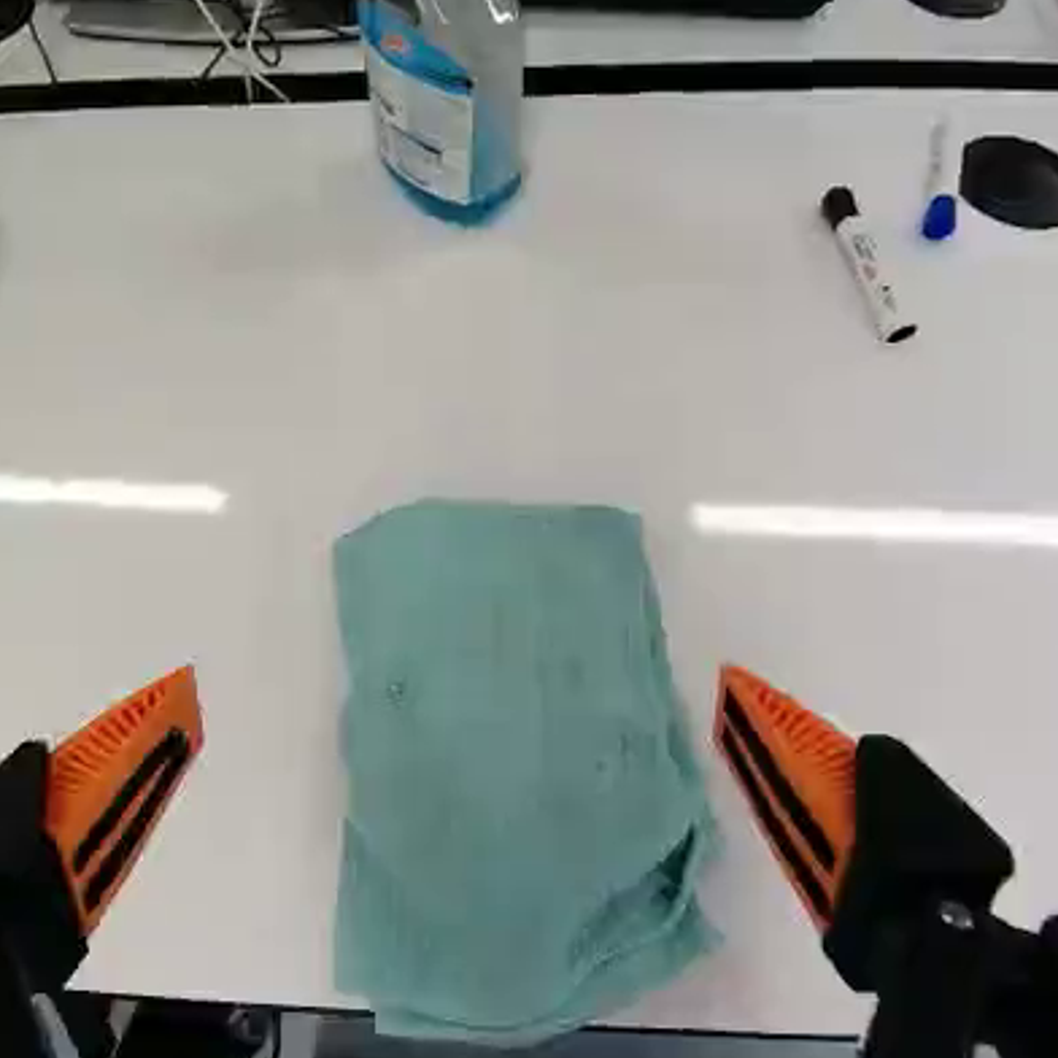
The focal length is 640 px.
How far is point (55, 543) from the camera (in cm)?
37.5
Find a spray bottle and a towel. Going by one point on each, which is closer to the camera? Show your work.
Spray bottle: pixel (449, 71), depth: about 35.5 cm
Towel: pixel (511, 773), depth: about 28.9 cm
Comparison: 28.9 < 35.5
Answer: towel
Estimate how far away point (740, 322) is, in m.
0.408
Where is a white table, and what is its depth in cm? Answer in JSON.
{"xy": [211, 327], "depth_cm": 42.6}
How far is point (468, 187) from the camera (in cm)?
41.8
